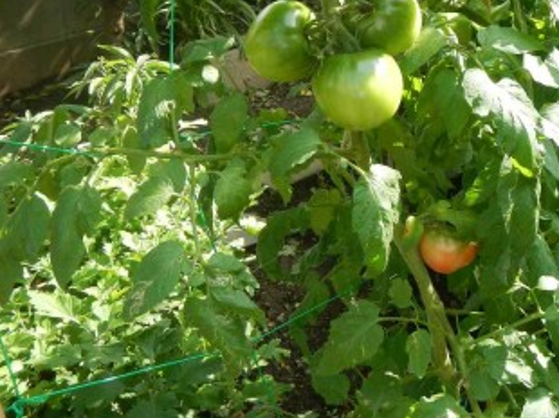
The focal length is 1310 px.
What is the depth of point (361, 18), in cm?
114.1
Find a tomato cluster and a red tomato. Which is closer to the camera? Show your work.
Tomato cluster: pixel (343, 71), depth ≈ 108.5 cm
Red tomato: pixel (446, 251), depth ≈ 130.5 cm
Compare the depths: 108.5 < 130.5
Closer to the camera: tomato cluster
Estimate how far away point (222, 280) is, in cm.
113.7
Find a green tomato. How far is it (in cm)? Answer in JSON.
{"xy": [359, 89], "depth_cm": 107.6}
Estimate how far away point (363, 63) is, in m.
1.08
